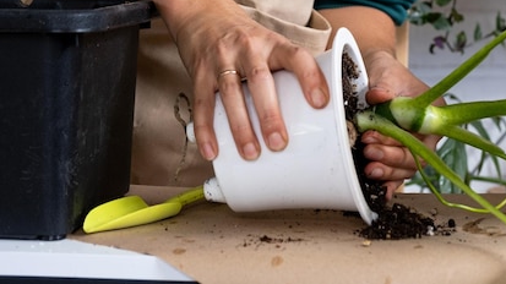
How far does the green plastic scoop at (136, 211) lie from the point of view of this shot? Roughly 121 centimeters
